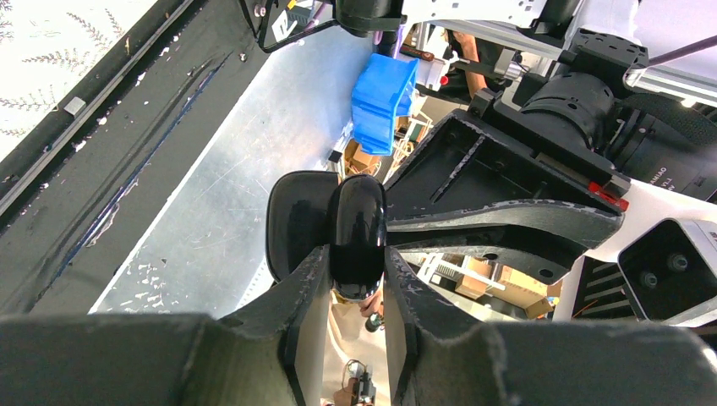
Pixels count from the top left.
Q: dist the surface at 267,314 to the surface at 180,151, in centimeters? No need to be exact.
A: 36 cm.
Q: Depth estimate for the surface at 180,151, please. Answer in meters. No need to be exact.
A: 0.39 m.
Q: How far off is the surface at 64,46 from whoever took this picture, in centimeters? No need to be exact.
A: 25 cm.
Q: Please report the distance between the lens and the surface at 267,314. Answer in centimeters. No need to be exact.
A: 8 cm.
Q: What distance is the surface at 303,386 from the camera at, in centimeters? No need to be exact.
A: 8 cm.
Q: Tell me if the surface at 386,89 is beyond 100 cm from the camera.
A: No.
